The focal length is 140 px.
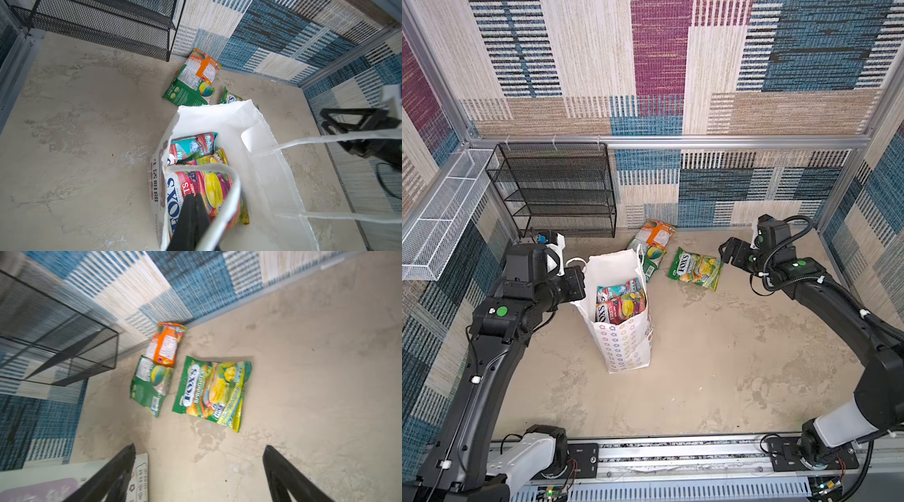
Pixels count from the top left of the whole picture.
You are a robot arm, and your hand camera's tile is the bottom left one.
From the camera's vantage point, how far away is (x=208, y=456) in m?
0.300

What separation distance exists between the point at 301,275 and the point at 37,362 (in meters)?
0.960

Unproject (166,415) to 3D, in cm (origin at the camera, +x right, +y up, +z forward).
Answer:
(-8.8, -10.5, 38.4)

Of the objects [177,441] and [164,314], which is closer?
[177,441]

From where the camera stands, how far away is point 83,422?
582 millimetres

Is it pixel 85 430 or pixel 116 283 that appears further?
pixel 85 430

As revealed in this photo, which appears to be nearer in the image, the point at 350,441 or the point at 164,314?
the point at 350,441

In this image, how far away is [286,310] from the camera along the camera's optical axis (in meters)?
0.310

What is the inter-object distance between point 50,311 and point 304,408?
0.689 metres

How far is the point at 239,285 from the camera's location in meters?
0.370

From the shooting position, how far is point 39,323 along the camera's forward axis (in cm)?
45.4

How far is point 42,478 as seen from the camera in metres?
0.199

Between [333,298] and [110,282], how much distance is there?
0.493 m

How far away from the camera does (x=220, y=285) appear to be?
36.9 cm

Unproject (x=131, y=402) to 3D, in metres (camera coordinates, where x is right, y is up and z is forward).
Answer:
(-0.223, -0.088, 0.468)

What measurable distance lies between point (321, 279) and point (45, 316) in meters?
0.738

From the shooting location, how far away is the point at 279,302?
0.322 m
